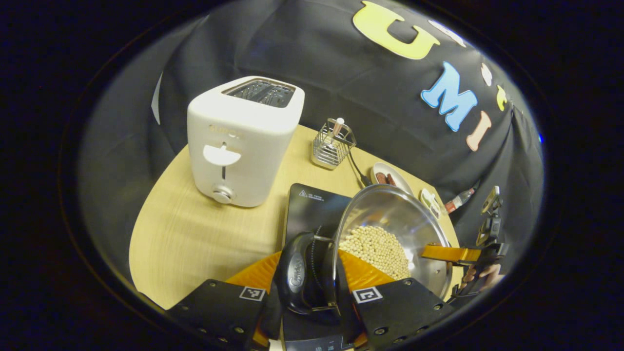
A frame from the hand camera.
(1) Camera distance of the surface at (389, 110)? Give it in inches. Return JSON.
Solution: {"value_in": 19.6}
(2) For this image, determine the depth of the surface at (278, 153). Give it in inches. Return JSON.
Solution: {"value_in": 6.6}
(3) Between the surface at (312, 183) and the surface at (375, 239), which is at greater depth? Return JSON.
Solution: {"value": "surface at (312, 183)"}
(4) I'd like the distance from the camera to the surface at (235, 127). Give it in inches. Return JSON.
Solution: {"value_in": 4.9}
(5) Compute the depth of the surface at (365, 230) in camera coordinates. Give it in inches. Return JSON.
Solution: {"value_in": 9.1}
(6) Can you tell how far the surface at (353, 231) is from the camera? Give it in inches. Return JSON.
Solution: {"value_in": 8.6}
